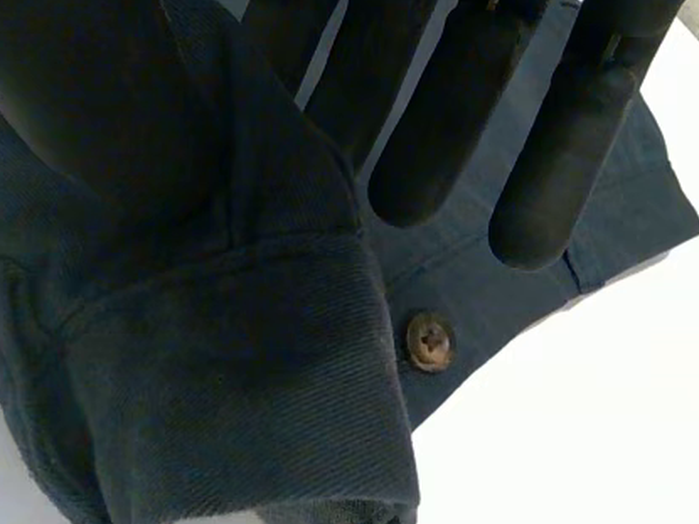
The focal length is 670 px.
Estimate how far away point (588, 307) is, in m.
0.286
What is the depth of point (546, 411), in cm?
23.9
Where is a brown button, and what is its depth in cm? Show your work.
Pixel: (426, 342)
Opposite edges: (428, 314), (428, 371)
Span in pixels = 371 - 314 = 57 px
Real span: about 2.0 cm
Depth = focal length * real span / span in pixels = 670 * 2.0 / 57 = 23.5 cm
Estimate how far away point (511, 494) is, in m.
0.212
